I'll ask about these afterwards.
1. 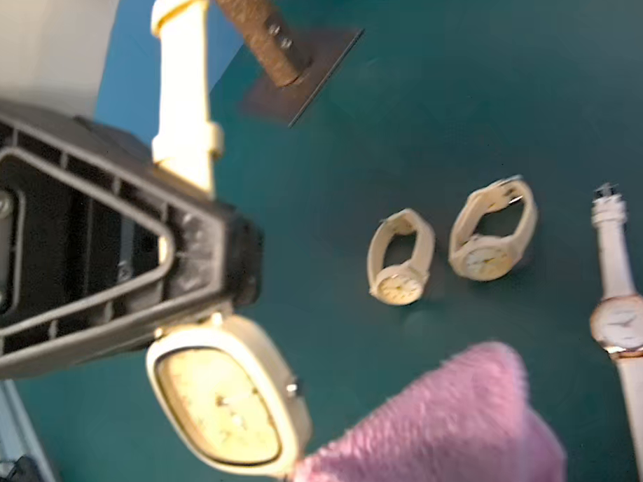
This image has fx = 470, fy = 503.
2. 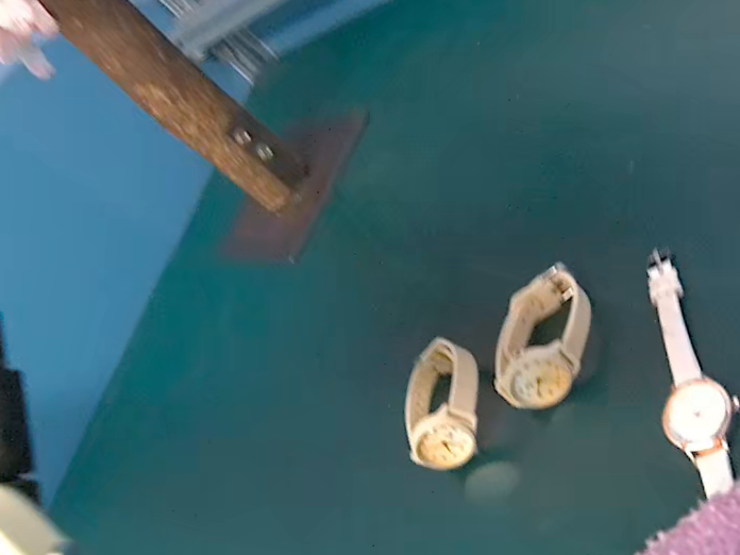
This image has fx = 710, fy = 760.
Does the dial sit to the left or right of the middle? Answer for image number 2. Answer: right
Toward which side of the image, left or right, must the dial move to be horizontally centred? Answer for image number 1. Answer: right
